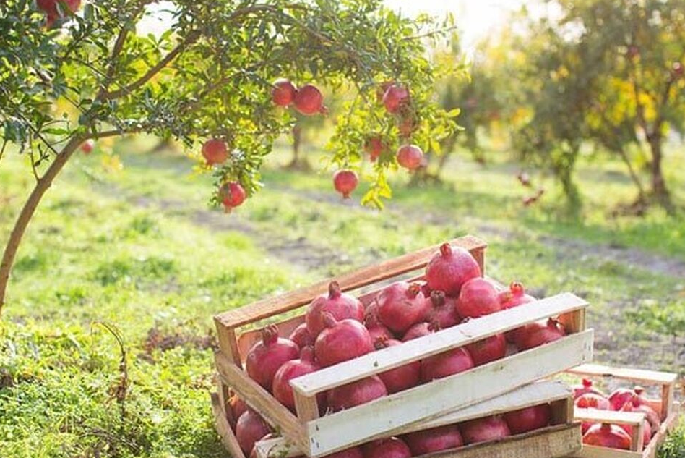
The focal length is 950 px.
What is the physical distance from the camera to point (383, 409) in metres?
3.70

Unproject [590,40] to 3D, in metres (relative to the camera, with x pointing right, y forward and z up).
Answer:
(3.55, 13.55, 2.69)

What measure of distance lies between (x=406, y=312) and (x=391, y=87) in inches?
45.1

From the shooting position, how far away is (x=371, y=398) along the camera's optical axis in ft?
12.2

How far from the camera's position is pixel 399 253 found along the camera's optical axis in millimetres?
10339

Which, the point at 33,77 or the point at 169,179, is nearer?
the point at 33,77

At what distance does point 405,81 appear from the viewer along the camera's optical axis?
15.8 feet

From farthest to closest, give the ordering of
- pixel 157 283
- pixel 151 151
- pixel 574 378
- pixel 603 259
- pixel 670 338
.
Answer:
pixel 151 151
pixel 603 259
pixel 157 283
pixel 670 338
pixel 574 378

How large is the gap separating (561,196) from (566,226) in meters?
1.53

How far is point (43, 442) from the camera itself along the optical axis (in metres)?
4.05

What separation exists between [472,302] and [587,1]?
10.5 meters

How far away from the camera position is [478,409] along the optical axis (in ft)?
12.7

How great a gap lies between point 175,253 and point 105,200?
5.29 meters

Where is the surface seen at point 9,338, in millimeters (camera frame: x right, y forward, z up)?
(-1809, 5139, -593)

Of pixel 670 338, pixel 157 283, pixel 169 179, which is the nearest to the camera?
pixel 670 338

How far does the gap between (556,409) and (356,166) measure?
202cm

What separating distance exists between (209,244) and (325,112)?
20.2ft

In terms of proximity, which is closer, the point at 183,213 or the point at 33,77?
the point at 33,77

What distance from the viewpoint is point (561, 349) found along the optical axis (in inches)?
159

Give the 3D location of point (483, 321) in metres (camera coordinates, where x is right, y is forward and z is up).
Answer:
(0.59, 3.95, -0.39)

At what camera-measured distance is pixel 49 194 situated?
1443 cm

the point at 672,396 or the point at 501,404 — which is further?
the point at 672,396

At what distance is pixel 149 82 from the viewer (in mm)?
5439
